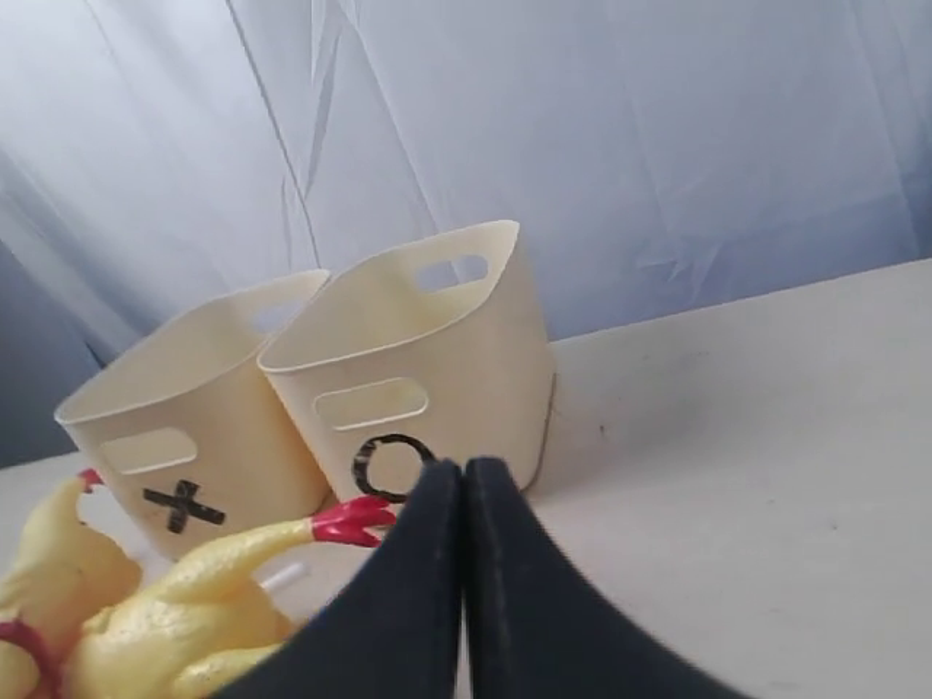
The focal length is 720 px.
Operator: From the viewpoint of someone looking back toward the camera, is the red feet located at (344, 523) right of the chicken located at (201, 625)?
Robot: No.
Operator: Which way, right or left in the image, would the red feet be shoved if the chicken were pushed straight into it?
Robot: Right.
